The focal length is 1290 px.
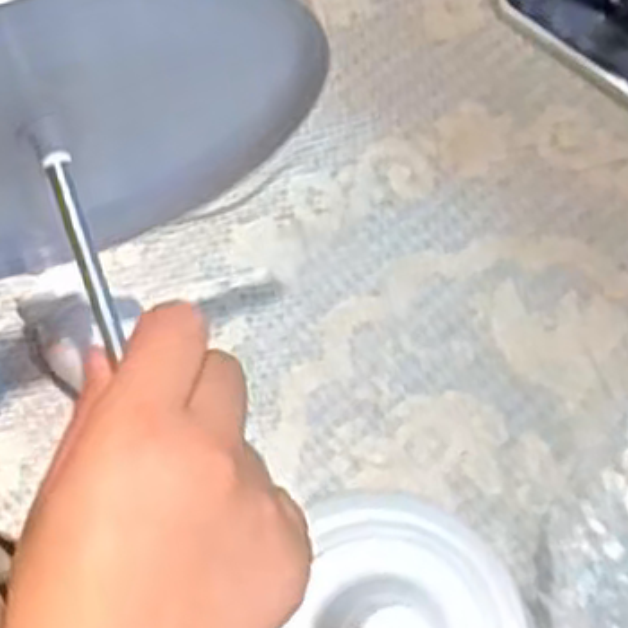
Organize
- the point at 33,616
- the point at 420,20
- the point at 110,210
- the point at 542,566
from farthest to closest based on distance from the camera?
the point at 420,20, the point at 542,566, the point at 110,210, the point at 33,616

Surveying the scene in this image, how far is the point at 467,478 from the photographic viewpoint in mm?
659

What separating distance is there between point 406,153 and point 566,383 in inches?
5.78

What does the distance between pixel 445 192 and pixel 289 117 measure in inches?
8.85

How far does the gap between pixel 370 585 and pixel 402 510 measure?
4.5cm

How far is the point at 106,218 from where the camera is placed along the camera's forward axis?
0.526 m

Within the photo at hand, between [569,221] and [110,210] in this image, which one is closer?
[110,210]

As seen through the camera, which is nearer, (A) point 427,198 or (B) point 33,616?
(B) point 33,616

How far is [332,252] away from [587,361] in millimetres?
143

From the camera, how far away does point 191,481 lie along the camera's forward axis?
0.362 m

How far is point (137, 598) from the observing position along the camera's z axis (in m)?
0.351

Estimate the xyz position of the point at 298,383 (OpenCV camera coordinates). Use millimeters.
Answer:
(-8, 35, 663)

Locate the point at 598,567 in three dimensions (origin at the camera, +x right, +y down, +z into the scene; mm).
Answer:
(131, 118, 607)

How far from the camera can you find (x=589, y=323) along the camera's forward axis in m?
0.687

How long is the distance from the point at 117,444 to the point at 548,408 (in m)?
0.362

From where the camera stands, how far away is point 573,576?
609 millimetres

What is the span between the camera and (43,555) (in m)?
0.352

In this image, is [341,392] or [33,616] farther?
[341,392]

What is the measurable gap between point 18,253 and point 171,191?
67 millimetres

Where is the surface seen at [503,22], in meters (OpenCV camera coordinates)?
(0.101, -0.156, 0.724)

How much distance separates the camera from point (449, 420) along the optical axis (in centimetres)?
66.6

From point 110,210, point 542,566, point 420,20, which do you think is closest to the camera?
point 110,210

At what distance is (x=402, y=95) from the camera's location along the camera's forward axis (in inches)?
27.97
